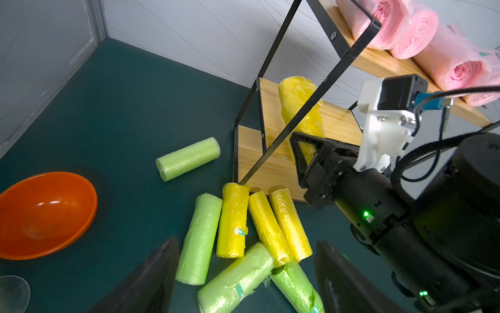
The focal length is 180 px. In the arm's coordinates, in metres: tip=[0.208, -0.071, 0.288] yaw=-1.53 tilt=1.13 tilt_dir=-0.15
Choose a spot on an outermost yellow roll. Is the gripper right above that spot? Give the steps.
Outermost yellow roll: at (282, 202)
Spot straight below the gripper: (192, 275)
Gap right in the image ≈ 0.176 m
Gap up in the image ≈ 0.133 m
Image right, in the arm's axes = (cos(yaw), sin(yaw)) = (cos(-1.53), sin(-1.53)) = (0.041, -0.999)
Image up, in the arm's axes = (-sin(yaw), cos(yaw)) = (0.999, 0.041)
Move = gap right × image right + gap up × image up = 0.176 × (0.041, -0.999) + 0.133 × (0.999, 0.041) = (0.140, -0.170) m
Goal = tip + move = (0.208, -0.071) + (0.140, -0.170) = (0.348, -0.241) m
Length of the move = √(0.140² + (-0.170)²) = 0.220 m
Lined up (within 0.02 m)? 0.220 ≥ 0.02, so no
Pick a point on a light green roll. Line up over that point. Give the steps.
Light green roll: at (181, 161)
Spot straight below the gripper: (192, 275)
Gap right in the image ≈ -0.056 m
Gap up in the image ≈ 0.187 m
Image right, in the arm's axes = (cos(yaw), sin(yaw)) = (cos(-1.53), sin(-1.53)) = (0.041, -0.999)
Image up, in the arm's axes = (-sin(yaw), cos(yaw)) = (0.999, 0.041)
Move = gap right × image right + gap up × image up = -0.056 × (0.041, -0.999) + 0.187 × (0.999, 0.041) = (0.185, 0.064) m
Goal = tip + move = (0.208, -0.071) + (0.185, 0.064) = (0.393, -0.007) m
Length of the move = √(0.185² + 0.064²) = 0.196 m
Lined up to begin with (within 0.02 m)? 0.196 ≥ 0.02, so no
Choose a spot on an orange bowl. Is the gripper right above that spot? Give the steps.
Orange bowl: at (49, 204)
Spot straight below the gripper: (192, 275)
Gap right in the image ≈ -0.230 m
Gap up in the image ≈ 0.082 m
Image right, in the arm's axes = (cos(yaw), sin(yaw)) = (cos(-1.53), sin(-1.53)) = (0.041, -0.999)
Image up, in the arm's axes = (-sin(yaw), cos(yaw)) = (0.999, 0.041)
Move = gap right × image right + gap up × image up = -0.230 × (0.041, -0.999) + 0.082 × (0.999, 0.041) = (0.072, 0.233) m
Goal = tip + move = (0.208, -0.071) + (0.072, 0.233) = (0.280, 0.162) m
Length of the move = √(0.072² + 0.233²) = 0.244 m
Lined up (within 0.02 m)? 0.244 ≥ 0.02, so no
